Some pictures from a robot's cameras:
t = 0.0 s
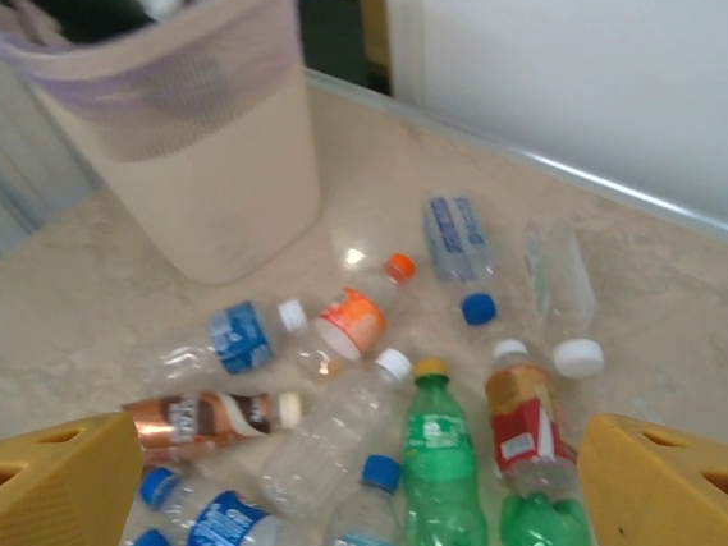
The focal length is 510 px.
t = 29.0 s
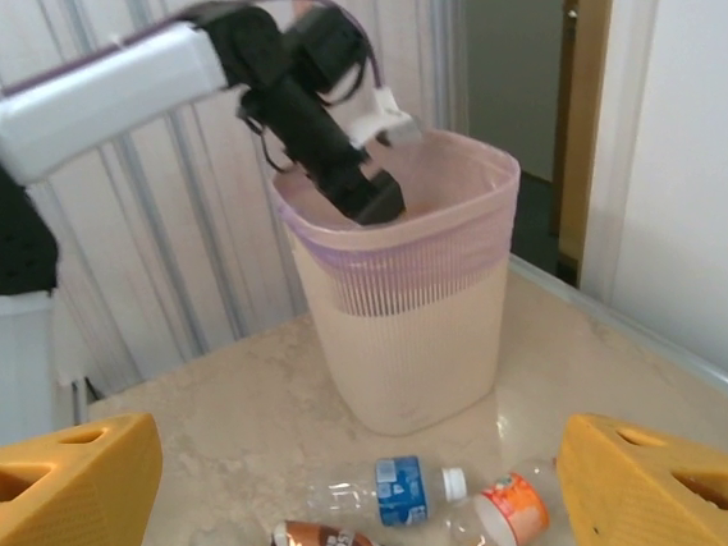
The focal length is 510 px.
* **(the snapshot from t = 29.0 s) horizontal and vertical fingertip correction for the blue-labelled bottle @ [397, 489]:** Right by 37 mm; down by 354 mm
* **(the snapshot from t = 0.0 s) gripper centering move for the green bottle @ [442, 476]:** Right by 62 mm; down by 243 mm
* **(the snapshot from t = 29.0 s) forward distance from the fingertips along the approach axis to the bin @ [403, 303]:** 359 mm
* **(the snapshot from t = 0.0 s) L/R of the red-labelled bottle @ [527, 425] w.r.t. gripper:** Right
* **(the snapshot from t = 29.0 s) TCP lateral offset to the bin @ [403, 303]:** Right by 43 mm
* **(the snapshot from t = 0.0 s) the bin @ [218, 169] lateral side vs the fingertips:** Left
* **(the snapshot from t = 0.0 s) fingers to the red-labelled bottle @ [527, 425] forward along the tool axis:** 213 mm
